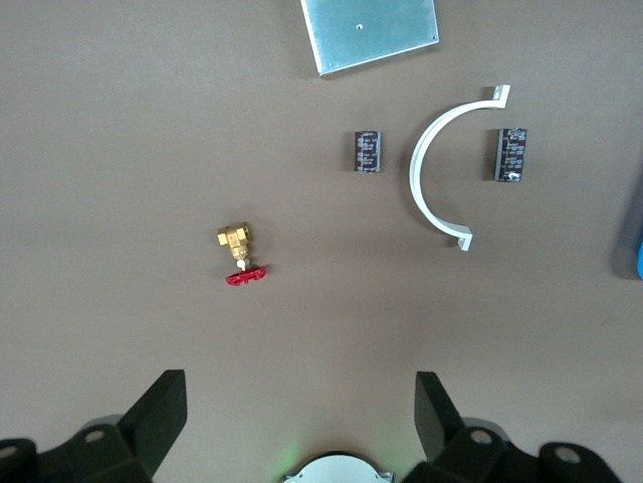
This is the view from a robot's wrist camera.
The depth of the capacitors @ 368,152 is 45.1 centimeters.
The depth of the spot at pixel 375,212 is 50.3 centimeters.
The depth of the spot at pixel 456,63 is 44.8 centimeters.
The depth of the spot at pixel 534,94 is 46.2 centimeters.
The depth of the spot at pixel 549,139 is 48.0 centimeters.
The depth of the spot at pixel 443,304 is 55.2 centimeters.
